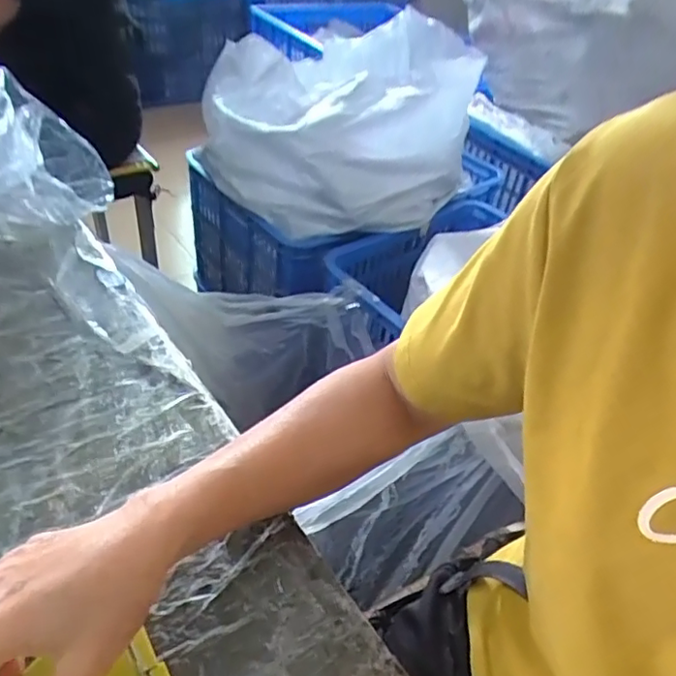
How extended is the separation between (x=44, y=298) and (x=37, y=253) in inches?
3.04

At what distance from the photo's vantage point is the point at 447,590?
450 millimetres

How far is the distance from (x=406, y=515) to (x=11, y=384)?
19.24 inches

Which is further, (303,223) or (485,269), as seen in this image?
(303,223)

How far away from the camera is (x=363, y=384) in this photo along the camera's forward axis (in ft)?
1.330

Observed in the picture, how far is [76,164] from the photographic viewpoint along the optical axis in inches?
26.49

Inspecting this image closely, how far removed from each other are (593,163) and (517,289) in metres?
0.070

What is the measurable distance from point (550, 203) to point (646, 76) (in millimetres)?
1587

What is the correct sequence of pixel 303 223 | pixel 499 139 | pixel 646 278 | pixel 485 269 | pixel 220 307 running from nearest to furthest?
pixel 646 278 → pixel 485 269 → pixel 220 307 → pixel 303 223 → pixel 499 139

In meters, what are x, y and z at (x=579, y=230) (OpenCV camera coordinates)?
(0.104, -0.046, 0.250)

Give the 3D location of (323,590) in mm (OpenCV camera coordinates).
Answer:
(-9, 156, 361)

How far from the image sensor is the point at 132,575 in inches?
11.58

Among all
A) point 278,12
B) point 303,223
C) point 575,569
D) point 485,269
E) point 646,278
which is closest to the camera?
point 646,278

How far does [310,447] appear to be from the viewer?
366mm

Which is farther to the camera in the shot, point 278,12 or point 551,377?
point 278,12

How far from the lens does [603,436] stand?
0.822 ft

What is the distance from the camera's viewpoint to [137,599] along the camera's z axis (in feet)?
0.964

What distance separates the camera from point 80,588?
0.283 meters

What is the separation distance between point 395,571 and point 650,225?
0.645 metres

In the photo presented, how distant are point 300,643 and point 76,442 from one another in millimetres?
218

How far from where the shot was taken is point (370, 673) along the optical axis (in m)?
0.328

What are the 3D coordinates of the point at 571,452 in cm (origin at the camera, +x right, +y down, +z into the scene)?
(10.7, 5.2, 26.4)

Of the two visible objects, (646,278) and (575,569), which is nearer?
(646,278)
